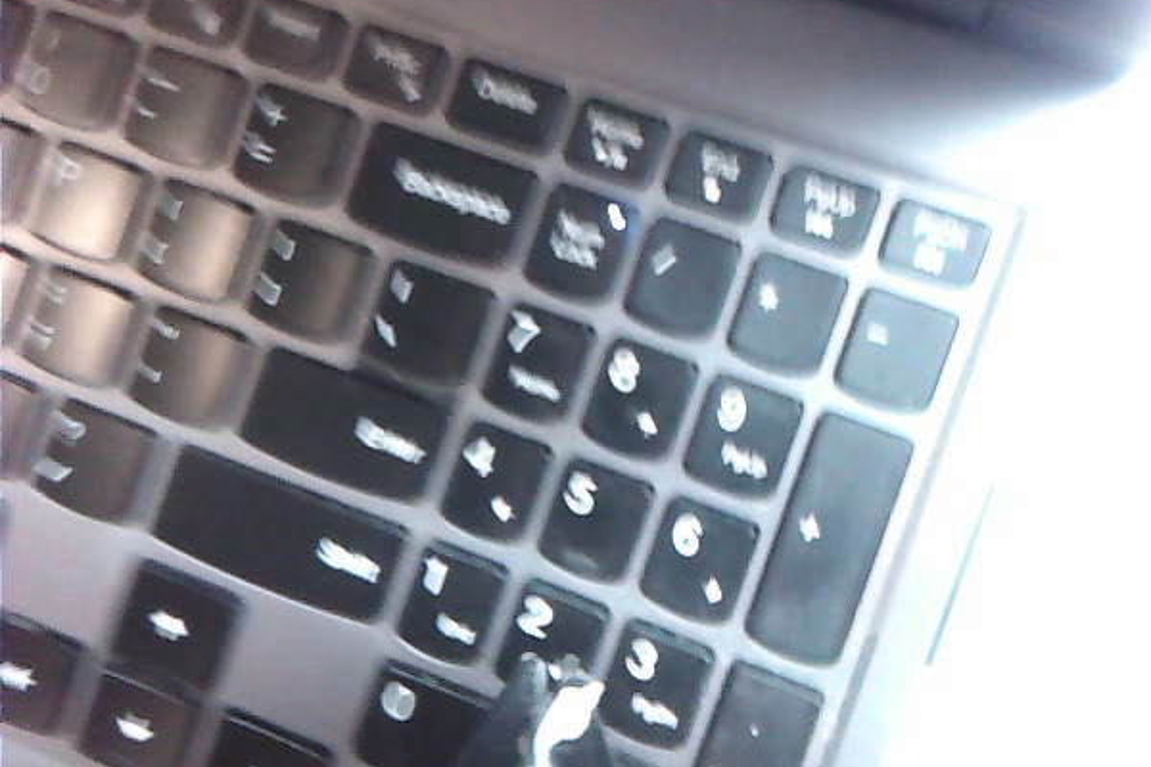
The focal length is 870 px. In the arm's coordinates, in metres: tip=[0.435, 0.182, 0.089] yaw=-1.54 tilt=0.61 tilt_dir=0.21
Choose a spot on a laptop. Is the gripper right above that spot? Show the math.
Laptop: at (509, 252)
Going straight down, the gripper lands at: (589, 592)
Gap right in the image ≈ -0.012 m
Gap up in the image ≈ 0.049 m
Image right, in the arm's axes = (cos(yaw), sin(yaw)) = (cos(-1.54), sin(-1.54)) = (0.031, -1.000)
Image up, in the arm's axes = (-sin(yaw), cos(yaw)) = (1.000, 0.031)
Move = gap right * image right + gap up * image up = -0.012 * (0.031, -1.000) + 0.049 * (1.000, 0.031) = (0.049, 0.014) m
New position = tip + move = (0.435, 0.182) + (0.049, 0.014) = (0.484, 0.196) m
Length of the move = sqrt(0.049^2 + 0.014^2) = 0.051 m
Lined up (within 0.02 m)? 0.051 >= 0.02, so no
